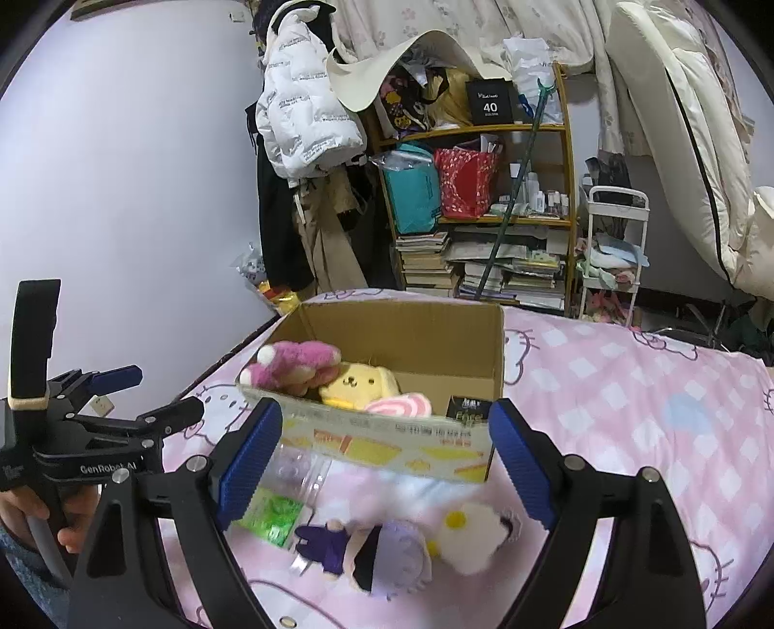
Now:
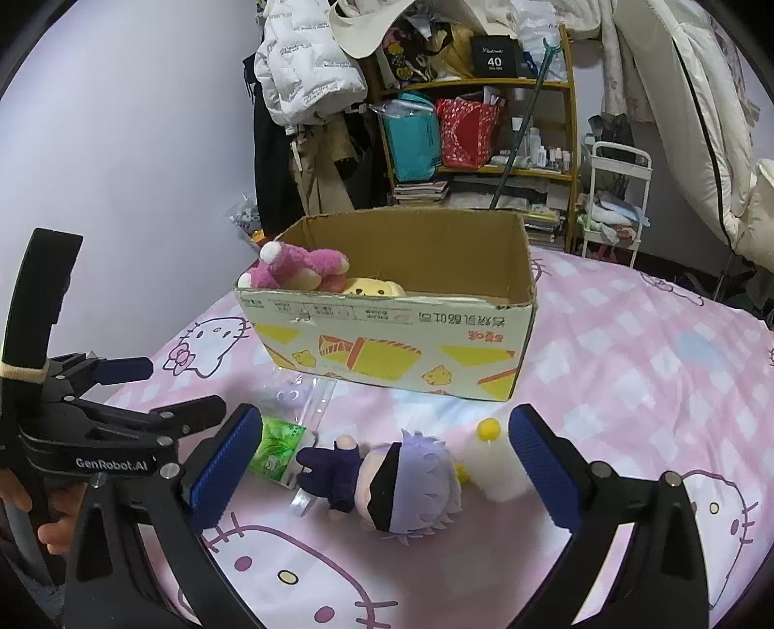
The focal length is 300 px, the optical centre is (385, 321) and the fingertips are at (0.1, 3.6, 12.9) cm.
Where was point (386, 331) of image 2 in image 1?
[370, 433]
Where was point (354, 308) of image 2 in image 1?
[341, 417]
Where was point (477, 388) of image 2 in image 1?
[454, 475]
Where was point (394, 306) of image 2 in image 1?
[374, 419]
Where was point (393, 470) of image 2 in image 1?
[373, 549]
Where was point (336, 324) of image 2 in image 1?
[327, 424]
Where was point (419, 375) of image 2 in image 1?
[402, 463]
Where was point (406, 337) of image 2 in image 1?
[387, 439]
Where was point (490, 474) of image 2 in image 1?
[456, 554]
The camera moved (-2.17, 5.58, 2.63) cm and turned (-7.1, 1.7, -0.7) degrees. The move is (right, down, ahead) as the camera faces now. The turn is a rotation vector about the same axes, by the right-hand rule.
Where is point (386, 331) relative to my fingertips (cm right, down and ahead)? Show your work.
Match in image 1: (370, 433)
Lens distortion: too large to triangulate
Depth by eye ≈ 21.6 cm
Right of the camera = (x − centre x) × depth / focal length = (386 − 385) × 21.6 / 300 = 0.1 cm
Down from the camera = (y − centre y) × depth / focal length = (331 − 321) × 21.6 / 300 = 0.7 cm
Offset = (right, down, depth) − fingertips = (0.1, 0.7, 21.6) − (0.1, 3.6, 12.9) = (0.0, -2.9, 8.7) cm
If I closed now, would that point be between the fingertips? no
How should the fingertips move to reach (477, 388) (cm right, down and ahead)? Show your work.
Match in image 1: (454, 475)
Lens distortion: too large to triangulate
Depth by eye ≈ 23.7 cm
Right of the camera ≈ 7.7 cm
Down from the camera ≈ 5.6 cm
Offset = (right, down, depth) − fingertips = (7.7, 5.6, 23.7) − (0.1, 3.6, 12.9) = (7.6, 2.0, 10.8) cm
If I closed now, would that point be between the fingertips? no
